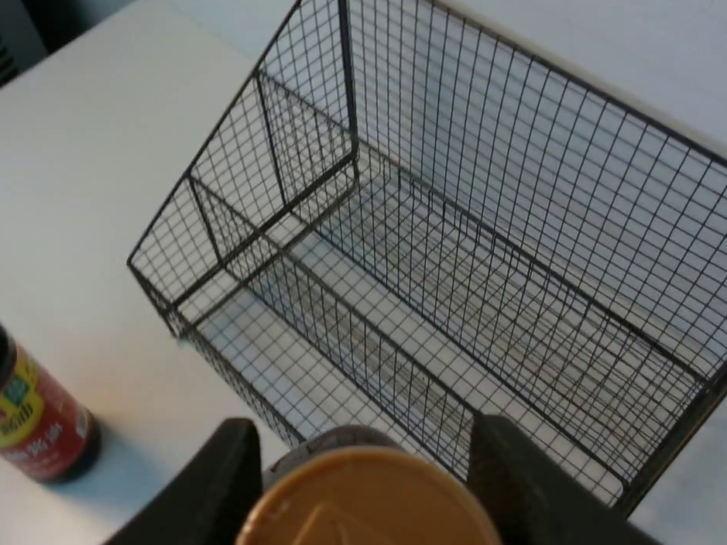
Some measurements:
Question: How far off is the surface at (718, 494) from whoever took this picture? Answer in millimeters. A rough figure will do. Leave out the unit.
Answer: 539

Question: What's the camera's distance to the surface at (185, 18)? Answer in millimeters. A rough figure will do. Leave out the unit.
Answer: 826

Question: Locate a tan cap and estimate the distance from the camera (millimeters). Not visible? Then just say "not visible".
Answer: (366, 512), 80 mm

